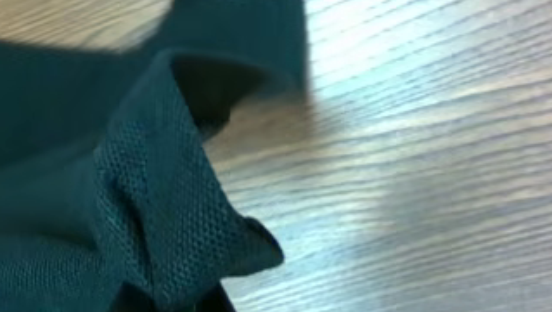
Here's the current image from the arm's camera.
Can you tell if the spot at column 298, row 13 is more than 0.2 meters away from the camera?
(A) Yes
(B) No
A

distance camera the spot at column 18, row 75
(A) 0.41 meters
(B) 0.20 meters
A

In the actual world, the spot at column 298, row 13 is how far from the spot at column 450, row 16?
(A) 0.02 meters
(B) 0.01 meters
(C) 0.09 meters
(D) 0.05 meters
C

